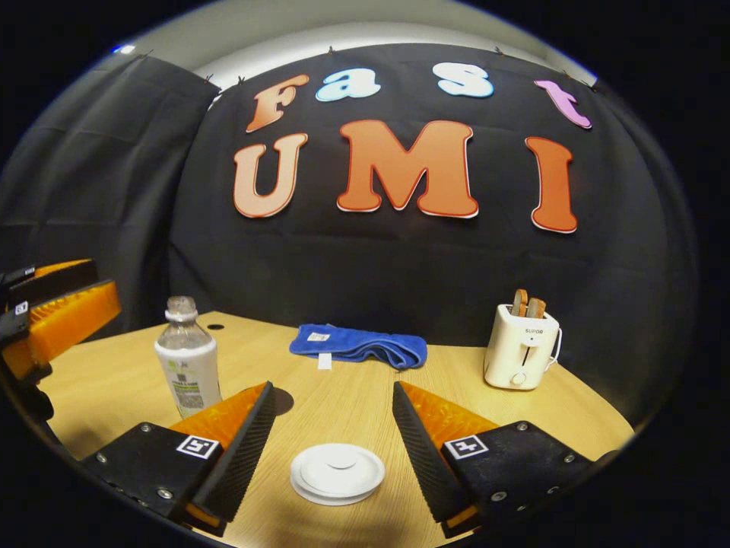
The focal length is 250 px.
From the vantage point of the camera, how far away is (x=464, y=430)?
0.084 metres

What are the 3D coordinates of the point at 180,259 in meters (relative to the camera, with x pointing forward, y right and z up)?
(0.749, -0.712, 0.072)

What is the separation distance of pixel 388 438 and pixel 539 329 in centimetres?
32.0

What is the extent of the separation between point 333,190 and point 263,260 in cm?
31.5

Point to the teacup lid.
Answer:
(337,473)

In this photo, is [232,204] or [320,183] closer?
[320,183]

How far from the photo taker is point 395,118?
1.838ft

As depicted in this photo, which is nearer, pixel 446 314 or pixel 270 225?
pixel 446 314

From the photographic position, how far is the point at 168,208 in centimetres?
68.4

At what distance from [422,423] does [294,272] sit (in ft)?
2.067

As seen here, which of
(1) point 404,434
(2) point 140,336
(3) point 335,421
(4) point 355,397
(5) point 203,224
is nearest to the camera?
(1) point 404,434

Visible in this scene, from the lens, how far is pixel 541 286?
1.675ft

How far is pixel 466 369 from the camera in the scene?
48.8cm

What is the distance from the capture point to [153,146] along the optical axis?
540 mm

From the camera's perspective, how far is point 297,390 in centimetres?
37.8

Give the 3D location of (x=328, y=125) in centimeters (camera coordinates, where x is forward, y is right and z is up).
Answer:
(60.8, -9.4, 51.6)

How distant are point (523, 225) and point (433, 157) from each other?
295mm

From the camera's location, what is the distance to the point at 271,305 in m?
0.707
